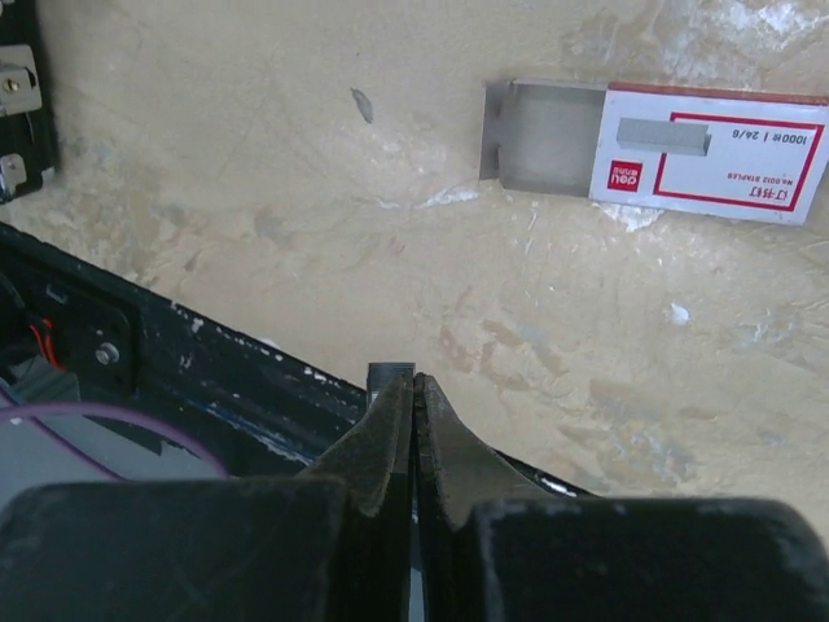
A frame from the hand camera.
Prompt: Hey, how wide's the red-and-white label?
Response: 3.7 centimeters

Prompt: Can you tell how far the red-and-white label is from the camera?
Response: 18.1 centimeters

